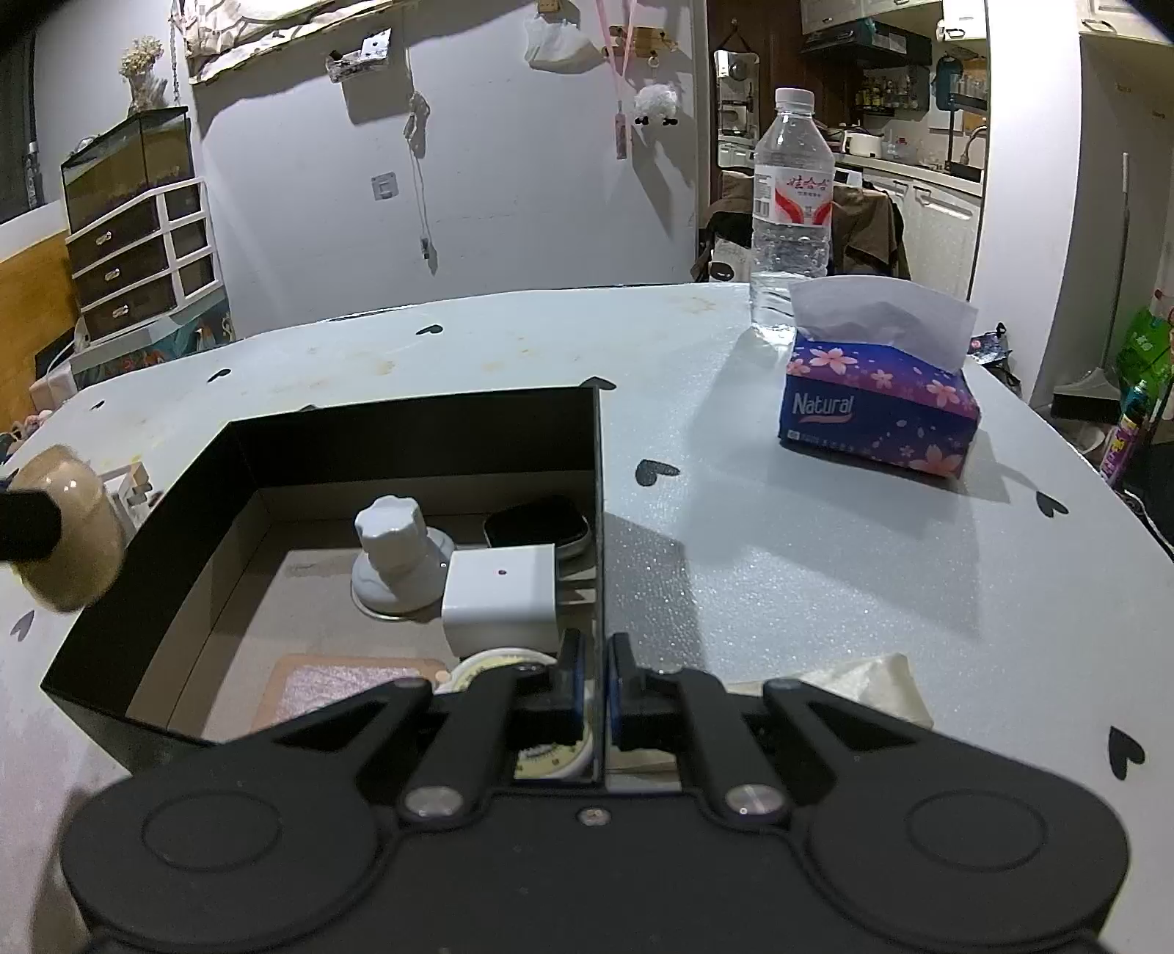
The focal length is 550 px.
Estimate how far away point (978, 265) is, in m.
1.347
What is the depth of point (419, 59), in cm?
77.0
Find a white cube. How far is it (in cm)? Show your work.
Pixel: (499, 591)
Opposite edges: (442, 604), (555, 598)
Size in pixels = sqrt((555 - 442)**2 + (604 - 598)**2) = 113 px
True size ~ 4.1 cm
Depth = focal length * true size / size in pixels = 550 * 4.1 / 113 = 20.0 cm
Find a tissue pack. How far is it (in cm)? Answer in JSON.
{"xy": [878, 402], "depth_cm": 26.5}
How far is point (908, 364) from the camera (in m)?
0.266
